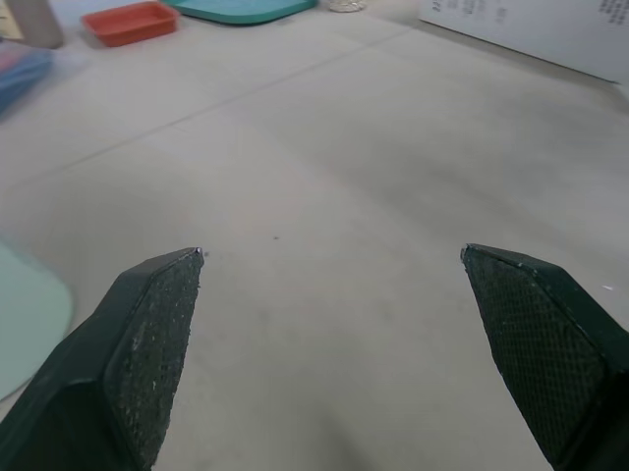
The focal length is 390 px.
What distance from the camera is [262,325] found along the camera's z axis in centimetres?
18.0

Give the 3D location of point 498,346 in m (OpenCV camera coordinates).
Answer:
(0.041, 0.025, 0.085)

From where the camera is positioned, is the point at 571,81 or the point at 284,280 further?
the point at 571,81

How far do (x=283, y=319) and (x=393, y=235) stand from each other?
3.25 inches

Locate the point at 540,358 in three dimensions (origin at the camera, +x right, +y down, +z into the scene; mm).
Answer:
(42, 23, 71)

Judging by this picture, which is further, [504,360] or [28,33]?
[28,33]

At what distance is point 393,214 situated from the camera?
0.774 feet

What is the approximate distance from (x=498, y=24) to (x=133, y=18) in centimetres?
45.1

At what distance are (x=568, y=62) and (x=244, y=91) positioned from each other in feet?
0.992

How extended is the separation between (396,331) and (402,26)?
1.519 ft

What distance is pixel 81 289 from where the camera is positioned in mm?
202

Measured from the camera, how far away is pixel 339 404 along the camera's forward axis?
0.141m

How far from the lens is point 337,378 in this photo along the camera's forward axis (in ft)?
0.501

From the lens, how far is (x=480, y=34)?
0.409 metres

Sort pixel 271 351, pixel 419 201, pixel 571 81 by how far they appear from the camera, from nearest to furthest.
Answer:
pixel 271 351 → pixel 419 201 → pixel 571 81

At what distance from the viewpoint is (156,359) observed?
7.0 cm

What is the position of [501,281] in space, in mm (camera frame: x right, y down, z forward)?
(41, 10, 84)

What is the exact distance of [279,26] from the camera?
51.8 centimetres

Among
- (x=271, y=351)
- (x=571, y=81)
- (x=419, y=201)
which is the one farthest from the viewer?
(x=571, y=81)

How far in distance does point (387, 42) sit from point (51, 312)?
0.438 metres

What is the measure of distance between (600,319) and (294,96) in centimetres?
33.4

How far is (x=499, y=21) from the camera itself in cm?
38.8

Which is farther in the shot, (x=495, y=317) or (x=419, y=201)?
(x=419, y=201)
